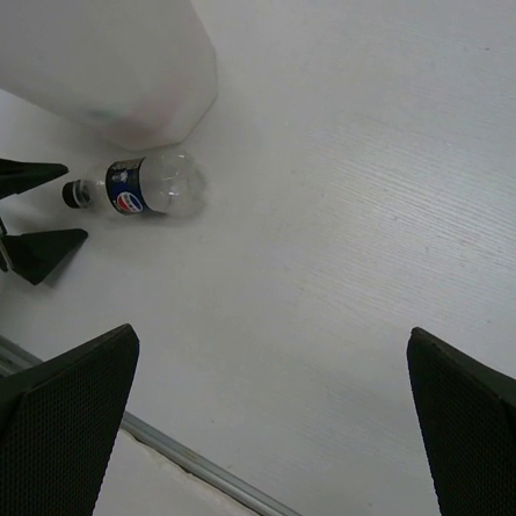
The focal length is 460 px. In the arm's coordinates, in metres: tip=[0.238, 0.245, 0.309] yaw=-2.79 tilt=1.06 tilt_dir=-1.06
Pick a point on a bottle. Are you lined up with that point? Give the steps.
Bottle: pixel (162, 182)
Going straight down, the gripper lands at: (366, 347)
Gap right in the picture ≈ -0.205 m
Gap up in the picture ≈ 0.170 m
Picture right, in the arm's axes = (cos(yaw), sin(yaw)) = (cos(-2.79), sin(-2.79)) = (-0.939, -0.344)
Picture up, in the arm's axes = (-sin(yaw), cos(yaw)) = (0.344, -0.939)
Move = gap right × picture right + gap up × picture up = -0.205 × (-0.939, -0.344) + 0.170 × (0.344, -0.939) = (0.251, -0.089) m
New position = tip + move = (0.238, 0.245) + (0.251, -0.089) = (0.489, 0.156) m
Distance to move = √(0.251² + (-0.089)²) = 0.266 m
Lined up (within 0.02 m)? 0.266 ≥ 0.02, so no
